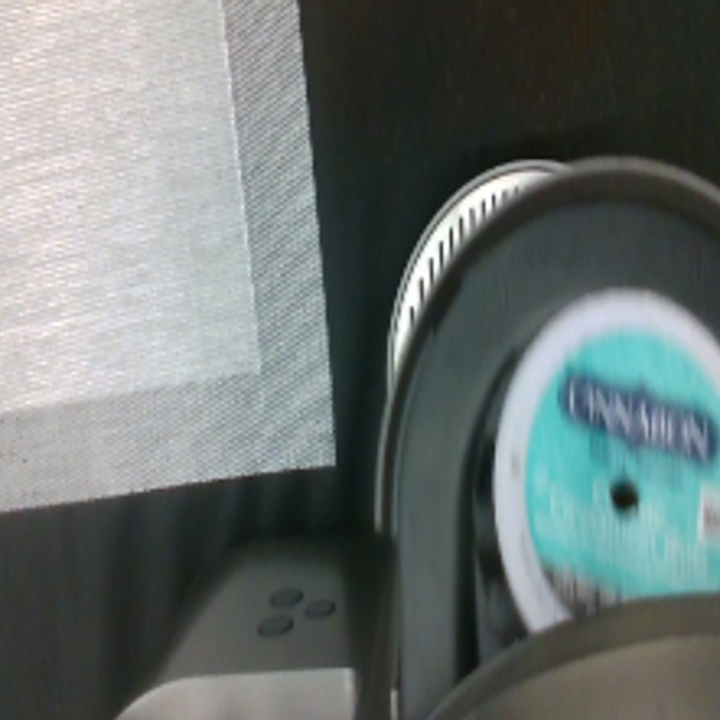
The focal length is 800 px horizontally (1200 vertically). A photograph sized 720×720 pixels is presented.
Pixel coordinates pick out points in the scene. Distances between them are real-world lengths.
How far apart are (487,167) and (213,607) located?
210 millimetres

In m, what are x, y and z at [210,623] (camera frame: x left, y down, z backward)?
(0.072, 0.085, -0.388)

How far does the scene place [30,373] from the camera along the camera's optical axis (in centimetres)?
48.5

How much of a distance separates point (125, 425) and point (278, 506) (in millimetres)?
97

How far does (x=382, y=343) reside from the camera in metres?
0.452

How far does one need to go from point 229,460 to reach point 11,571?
0.486ft

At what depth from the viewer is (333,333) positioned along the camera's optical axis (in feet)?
1.495

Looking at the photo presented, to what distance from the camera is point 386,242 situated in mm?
445

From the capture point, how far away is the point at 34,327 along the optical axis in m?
0.481

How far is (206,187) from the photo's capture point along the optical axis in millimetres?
456

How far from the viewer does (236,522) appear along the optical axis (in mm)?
479

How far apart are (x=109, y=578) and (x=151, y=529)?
35 millimetres

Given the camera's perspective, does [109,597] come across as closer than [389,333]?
No

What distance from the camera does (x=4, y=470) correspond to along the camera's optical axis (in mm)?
495

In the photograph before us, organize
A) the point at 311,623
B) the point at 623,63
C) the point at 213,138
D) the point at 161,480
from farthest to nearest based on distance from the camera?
the point at 161,480, the point at 213,138, the point at 623,63, the point at 311,623

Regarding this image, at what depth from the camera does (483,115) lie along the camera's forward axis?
1.409 feet

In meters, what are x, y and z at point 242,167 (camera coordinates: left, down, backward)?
(0.066, -0.072, -0.451)

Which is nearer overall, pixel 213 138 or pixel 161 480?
pixel 213 138

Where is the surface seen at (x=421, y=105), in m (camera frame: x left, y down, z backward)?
(-0.034, -0.092, -0.433)

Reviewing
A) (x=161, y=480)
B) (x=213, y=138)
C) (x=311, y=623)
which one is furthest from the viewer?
(x=161, y=480)

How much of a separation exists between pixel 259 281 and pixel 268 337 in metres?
0.022

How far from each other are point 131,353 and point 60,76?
0.364 feet

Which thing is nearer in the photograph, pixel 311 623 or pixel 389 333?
pixel 311 623
